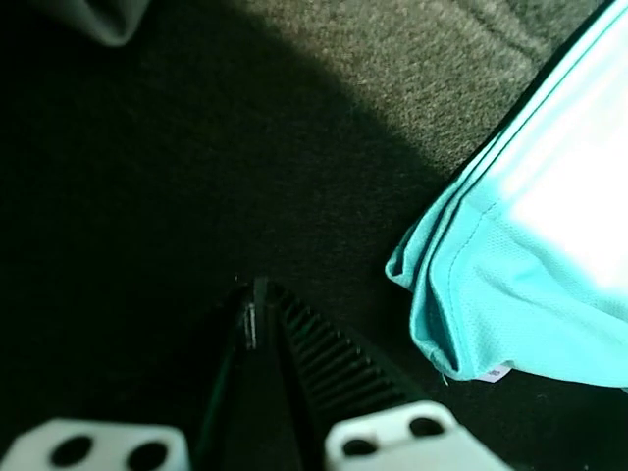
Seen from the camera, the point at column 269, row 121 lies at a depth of 5.0 inches.
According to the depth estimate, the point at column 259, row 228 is 5.6 inches from the camera.
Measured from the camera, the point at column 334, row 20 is 4.7 inches away.
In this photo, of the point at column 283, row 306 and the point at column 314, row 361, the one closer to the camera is the point at column 314, row 361.
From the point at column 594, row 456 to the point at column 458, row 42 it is 7.9 inches.
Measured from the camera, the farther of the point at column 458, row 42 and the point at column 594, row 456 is the point at column 594, row 456.
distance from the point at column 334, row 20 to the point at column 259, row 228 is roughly 2.5 inches
